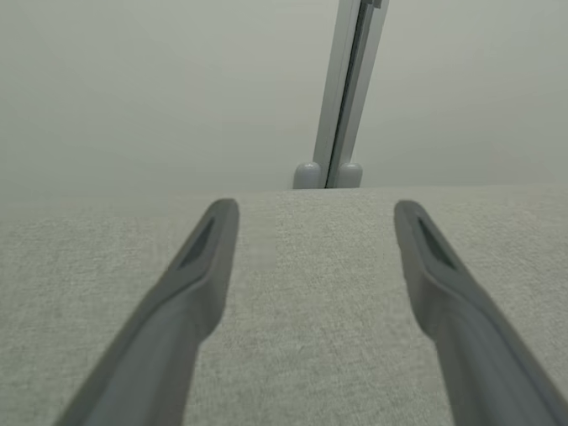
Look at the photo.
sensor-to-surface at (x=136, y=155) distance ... 0.560m
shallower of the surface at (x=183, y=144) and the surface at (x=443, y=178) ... the surface at (x=183, y=144)
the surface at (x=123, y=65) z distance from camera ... 0.490m
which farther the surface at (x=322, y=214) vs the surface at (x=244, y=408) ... the surface at (x=322, y=214)
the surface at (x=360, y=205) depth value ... 0.305m
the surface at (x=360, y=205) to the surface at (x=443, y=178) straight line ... 0.448m
